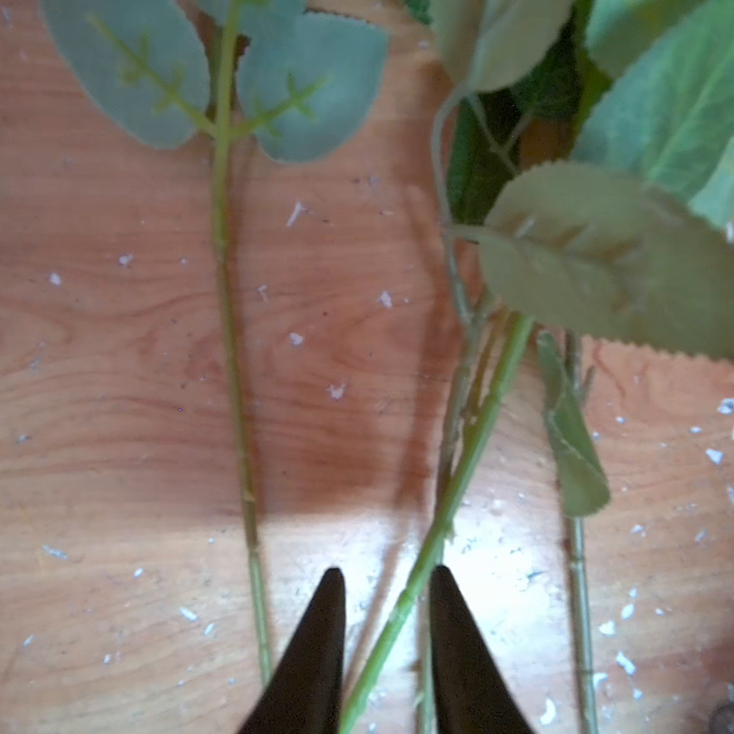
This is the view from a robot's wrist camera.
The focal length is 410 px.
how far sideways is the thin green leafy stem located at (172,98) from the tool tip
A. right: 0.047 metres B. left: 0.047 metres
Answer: B.
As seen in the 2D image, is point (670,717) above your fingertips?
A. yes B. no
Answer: B.
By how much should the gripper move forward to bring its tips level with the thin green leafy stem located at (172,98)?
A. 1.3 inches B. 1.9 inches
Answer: B.
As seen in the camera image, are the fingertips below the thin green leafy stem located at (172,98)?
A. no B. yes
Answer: B.
